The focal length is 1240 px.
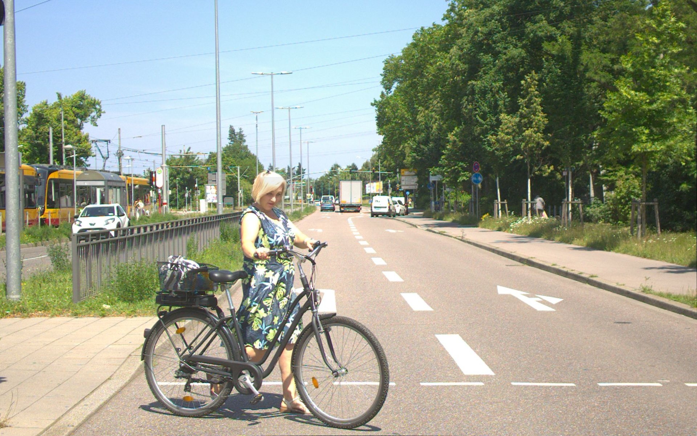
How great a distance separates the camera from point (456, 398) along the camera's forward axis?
30.8 ft

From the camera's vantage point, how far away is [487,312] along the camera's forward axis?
1640 centimetres

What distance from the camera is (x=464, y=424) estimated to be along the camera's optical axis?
8.25 m

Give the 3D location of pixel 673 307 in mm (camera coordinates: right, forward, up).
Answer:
(4433, 16867, -1268)

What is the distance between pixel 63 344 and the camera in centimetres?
1194

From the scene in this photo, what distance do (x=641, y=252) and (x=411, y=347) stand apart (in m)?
17.9

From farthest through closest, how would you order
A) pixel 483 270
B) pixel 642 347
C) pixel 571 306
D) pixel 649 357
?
pixel 483 270 → pixel 571 306 → pixel 642 347 → pixel 649 357

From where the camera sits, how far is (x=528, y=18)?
207 feet

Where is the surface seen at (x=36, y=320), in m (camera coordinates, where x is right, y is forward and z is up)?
(-3.59, 14.42, -1.23)

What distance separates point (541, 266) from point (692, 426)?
1943 cm

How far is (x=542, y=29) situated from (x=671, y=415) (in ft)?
168

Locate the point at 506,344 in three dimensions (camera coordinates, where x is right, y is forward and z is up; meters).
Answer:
(1.64, 12.73, -1.33)

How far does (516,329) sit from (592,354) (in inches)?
91.7

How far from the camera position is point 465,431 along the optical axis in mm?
8050

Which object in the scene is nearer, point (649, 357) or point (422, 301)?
point (649, 357)

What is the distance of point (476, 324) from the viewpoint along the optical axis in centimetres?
1482

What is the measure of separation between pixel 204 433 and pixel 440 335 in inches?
229

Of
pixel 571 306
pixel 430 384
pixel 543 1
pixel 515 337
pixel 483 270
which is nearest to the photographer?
pixel 430 384

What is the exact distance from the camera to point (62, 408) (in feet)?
28.4

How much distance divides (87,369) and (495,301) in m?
8.95

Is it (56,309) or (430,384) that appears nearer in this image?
(430,384)

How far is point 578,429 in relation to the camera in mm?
8130
